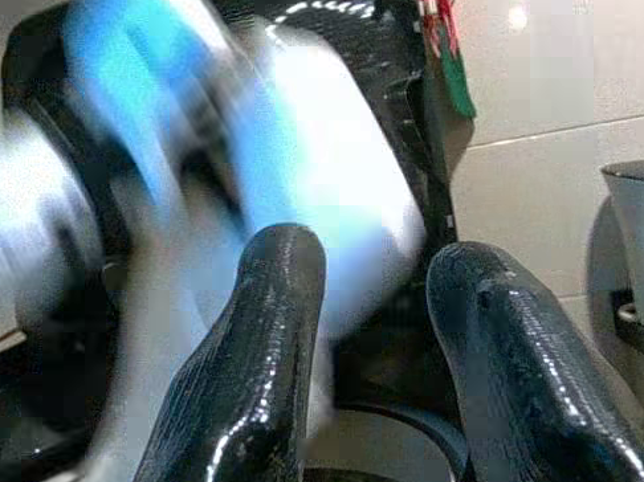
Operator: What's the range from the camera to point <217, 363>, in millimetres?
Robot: 65 millimetres.
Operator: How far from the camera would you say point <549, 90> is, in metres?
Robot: 0.852 metres.
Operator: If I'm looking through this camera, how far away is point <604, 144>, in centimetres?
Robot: 84.2 centimetres.
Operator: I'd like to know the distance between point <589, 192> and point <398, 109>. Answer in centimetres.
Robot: 45.6 centimetres.
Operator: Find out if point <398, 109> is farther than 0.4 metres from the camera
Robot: Yes.
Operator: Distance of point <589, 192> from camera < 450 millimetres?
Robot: No.
